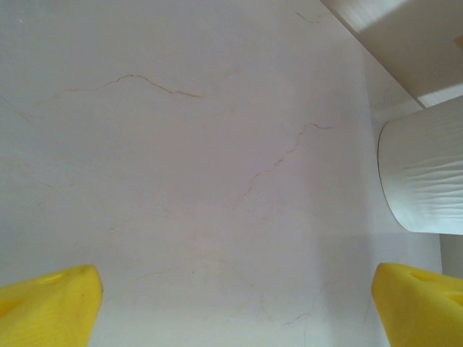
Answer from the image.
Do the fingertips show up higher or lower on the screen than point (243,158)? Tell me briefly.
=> The fingertips are lower in the photo.
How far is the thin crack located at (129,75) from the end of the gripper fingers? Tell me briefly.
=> Around 20.8 cm, I'd say.
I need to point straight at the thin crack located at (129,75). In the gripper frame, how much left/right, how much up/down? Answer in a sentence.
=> The gripper should go 9.0 cm to the left and 4.3 cm up.
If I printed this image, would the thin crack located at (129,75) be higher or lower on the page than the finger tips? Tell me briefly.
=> The thin crack located at (129,75) is higher in the image.
